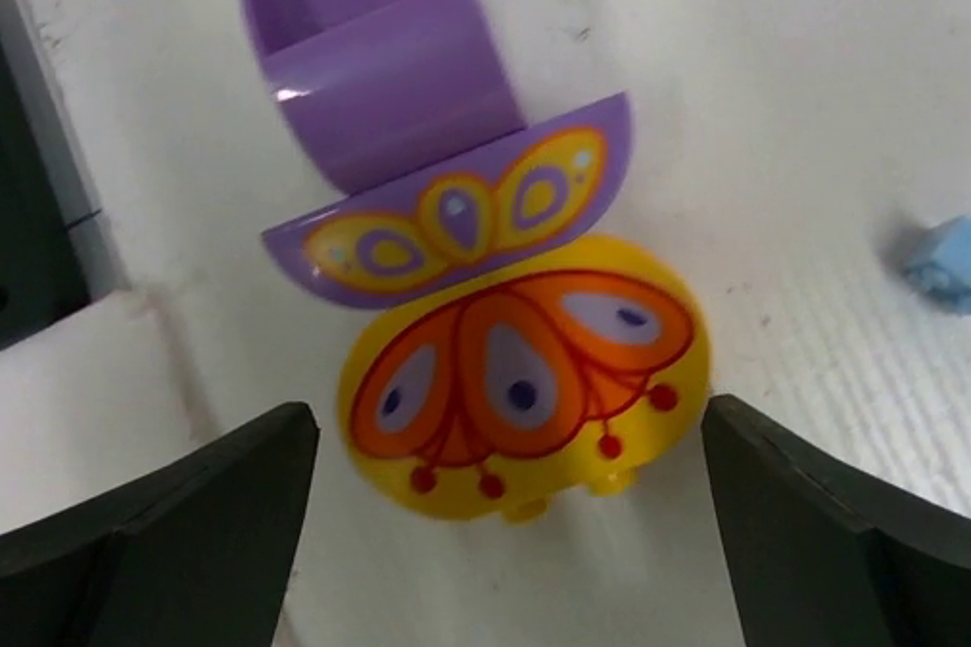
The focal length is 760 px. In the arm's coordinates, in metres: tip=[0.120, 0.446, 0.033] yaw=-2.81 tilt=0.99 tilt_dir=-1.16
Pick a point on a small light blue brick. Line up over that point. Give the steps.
Small light blue brick: at (960, 265)
Spot straight below the gripper: (509, 416)
Gap right in the image ~ 0.083 m
Gap up in the image ~ 0.025 m
Image right, in the arm's axes = (cos(yaw), sin(yaw)) = (cos(-2.81), sin(-2.81)) = (-0.946, -0.326)
Image up, in the arm's axes = (-sin(yaw), cos(yaw)) = (0.326, -0.946)
Move = gap right * image right + gap up * image up = 0.083 * (-0.946, -0.326) + 0.025 * (0.326, -0.946) = (-0.070, -0.051) m
Goal = tip + move = (0.120, 0.446) + (-0.070, -0.051) = (0.050, 0.395) m
Distance to move = sqrt((-0.070)**2 + (-0.051)**2) = 0.087 m
Already lined up (within 0.02 m)? 0.087 >= 0.02, so no
